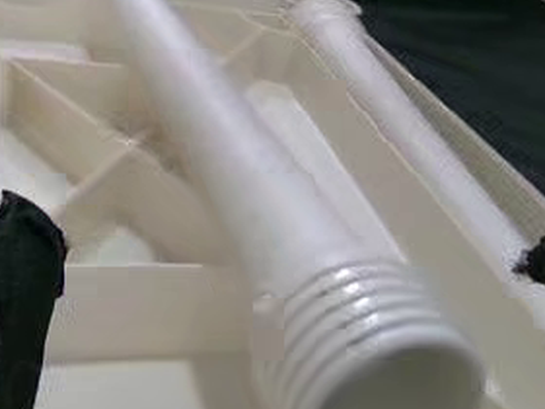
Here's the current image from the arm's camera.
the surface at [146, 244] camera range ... 27.5 centimetres
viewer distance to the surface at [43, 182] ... 30.1 centimetres
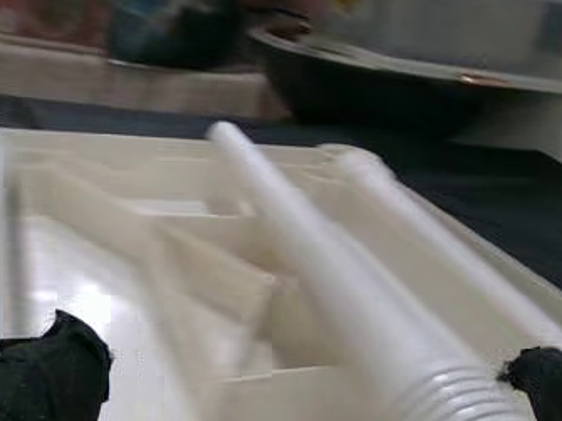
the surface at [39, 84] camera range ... 109.2 centimetres
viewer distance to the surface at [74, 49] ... 111.2 centimetres
